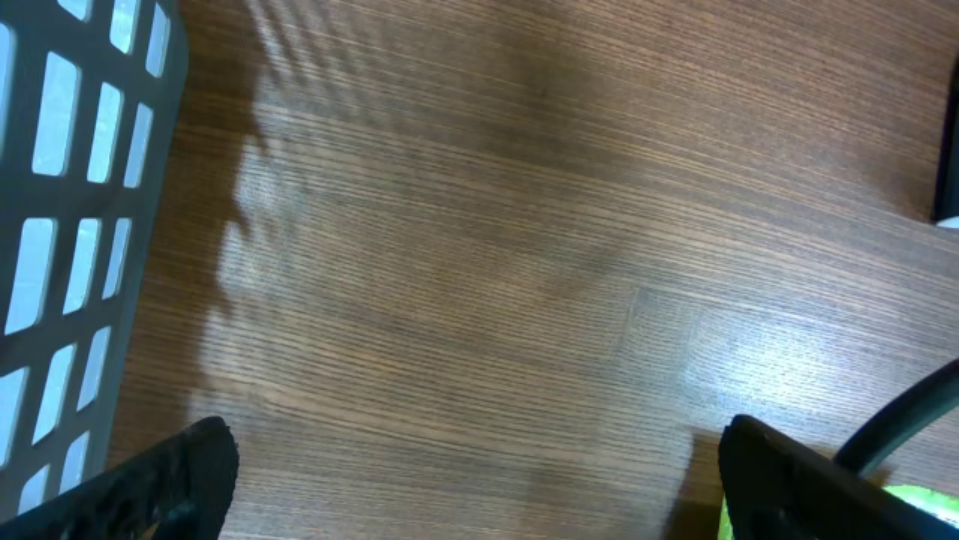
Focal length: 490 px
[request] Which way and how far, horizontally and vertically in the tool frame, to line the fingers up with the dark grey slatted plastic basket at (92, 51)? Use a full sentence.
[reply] The sideways and vertical offset from the gripper's axis to the dark grey slatted plastic basket at (92, 51) is 10.6 cm to the left and 6.8 cm up.
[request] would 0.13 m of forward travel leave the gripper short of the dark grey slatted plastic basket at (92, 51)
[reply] No.
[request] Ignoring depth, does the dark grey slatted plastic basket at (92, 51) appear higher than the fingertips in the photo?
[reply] Yes.
